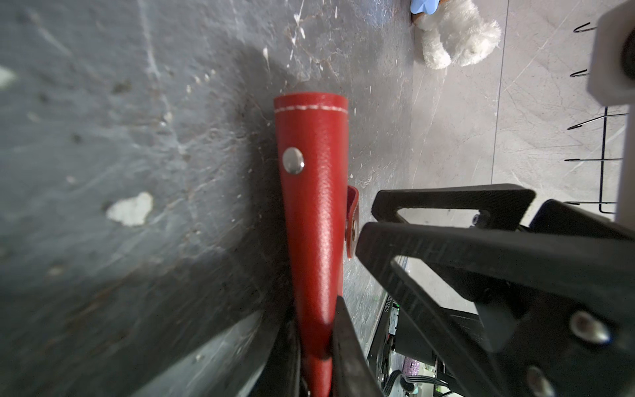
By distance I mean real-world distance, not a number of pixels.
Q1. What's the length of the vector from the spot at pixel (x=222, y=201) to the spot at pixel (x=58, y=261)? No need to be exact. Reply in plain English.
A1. Just about 3 cm.

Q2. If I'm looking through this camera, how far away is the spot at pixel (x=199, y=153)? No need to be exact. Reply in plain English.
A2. The depth is 6 cm.

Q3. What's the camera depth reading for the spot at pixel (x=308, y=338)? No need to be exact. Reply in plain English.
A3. Somewhere near 7 cm.

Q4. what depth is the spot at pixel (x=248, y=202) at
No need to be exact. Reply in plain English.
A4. 8 cm, roughly.

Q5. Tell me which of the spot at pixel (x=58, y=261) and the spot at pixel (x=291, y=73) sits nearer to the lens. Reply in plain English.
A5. The nearer one is the spot at pixel (x=58, y=261).

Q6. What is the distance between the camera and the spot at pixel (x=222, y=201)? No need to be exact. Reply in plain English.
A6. Around 7 cm.

